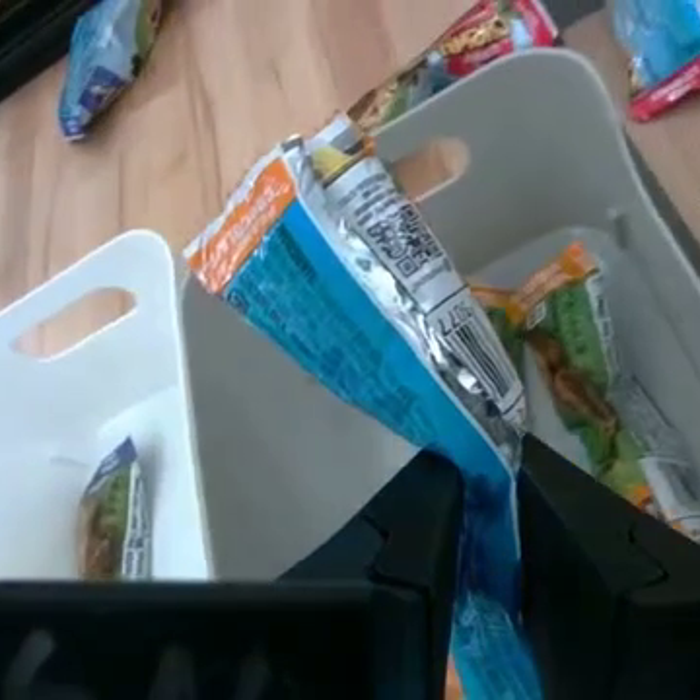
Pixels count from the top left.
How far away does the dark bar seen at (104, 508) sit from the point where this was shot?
266mm

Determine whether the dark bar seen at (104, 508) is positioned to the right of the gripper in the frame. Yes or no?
No

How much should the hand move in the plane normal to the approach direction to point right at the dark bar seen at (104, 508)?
Left: 149mm, down: 96mm

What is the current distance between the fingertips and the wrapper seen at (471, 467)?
19mm

